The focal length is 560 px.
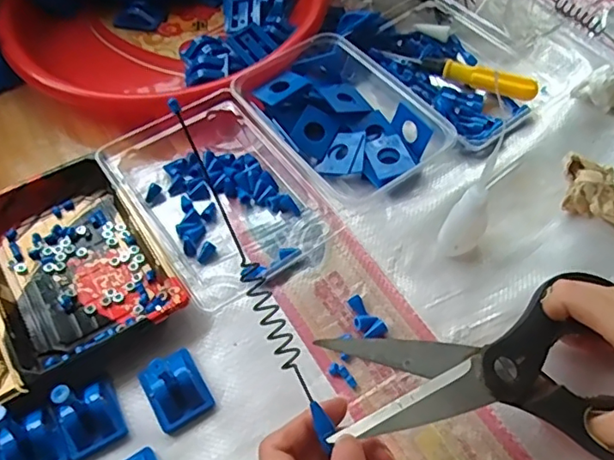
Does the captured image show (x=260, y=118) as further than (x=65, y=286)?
Yes

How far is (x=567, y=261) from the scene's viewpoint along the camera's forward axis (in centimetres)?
39.4

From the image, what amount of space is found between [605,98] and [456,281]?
0.741ft

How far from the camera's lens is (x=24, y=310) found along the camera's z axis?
393 millimetres

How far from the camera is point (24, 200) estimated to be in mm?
434

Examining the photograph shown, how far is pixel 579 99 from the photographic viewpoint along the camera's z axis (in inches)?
18.67

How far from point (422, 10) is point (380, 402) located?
1.247 ft

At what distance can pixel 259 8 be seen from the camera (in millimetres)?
548

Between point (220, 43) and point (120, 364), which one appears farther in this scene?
point (220, 43)

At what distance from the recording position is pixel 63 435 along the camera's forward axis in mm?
339

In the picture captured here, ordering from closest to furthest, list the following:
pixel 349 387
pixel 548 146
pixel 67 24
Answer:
pixel 349 387 < pixel 548 146 < pixel 67 24

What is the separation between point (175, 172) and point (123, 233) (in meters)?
0.07

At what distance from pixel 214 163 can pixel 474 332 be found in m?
0.24

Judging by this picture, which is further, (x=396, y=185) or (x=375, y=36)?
(x=375, y=36)

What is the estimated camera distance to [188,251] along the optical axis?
41.7cm

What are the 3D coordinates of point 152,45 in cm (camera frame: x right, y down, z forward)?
(-14.9, -17.9, 54.9)

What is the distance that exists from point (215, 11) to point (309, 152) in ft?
0.71

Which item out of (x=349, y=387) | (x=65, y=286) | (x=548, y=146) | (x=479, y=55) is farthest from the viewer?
(x=479, y=55)

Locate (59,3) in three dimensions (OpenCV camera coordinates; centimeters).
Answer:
(-25.0, -23.0, 58.0)

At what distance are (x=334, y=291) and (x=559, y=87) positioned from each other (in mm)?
288

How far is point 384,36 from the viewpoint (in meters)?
0.53

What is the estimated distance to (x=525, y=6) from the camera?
0.57m

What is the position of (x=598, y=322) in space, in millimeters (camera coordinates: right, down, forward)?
(165, 52, 307)
